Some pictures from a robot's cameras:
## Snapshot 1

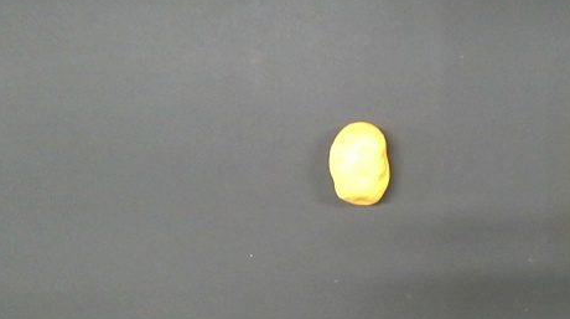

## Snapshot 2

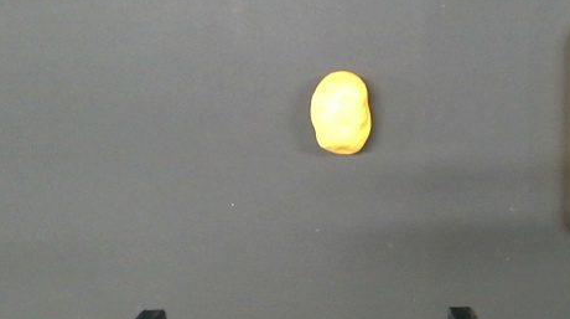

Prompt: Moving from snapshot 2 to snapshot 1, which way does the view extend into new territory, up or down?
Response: Up.

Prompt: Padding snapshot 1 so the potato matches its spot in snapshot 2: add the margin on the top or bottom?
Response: Bottom.

